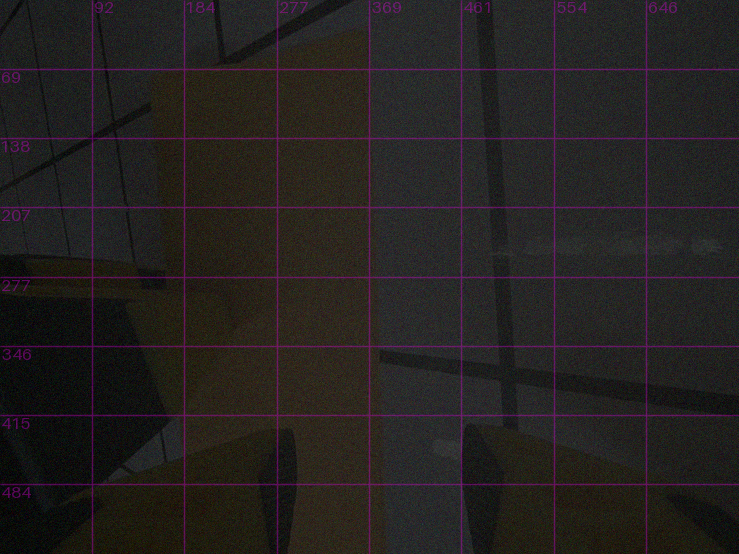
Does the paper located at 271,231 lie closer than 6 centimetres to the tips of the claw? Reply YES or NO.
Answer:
NO
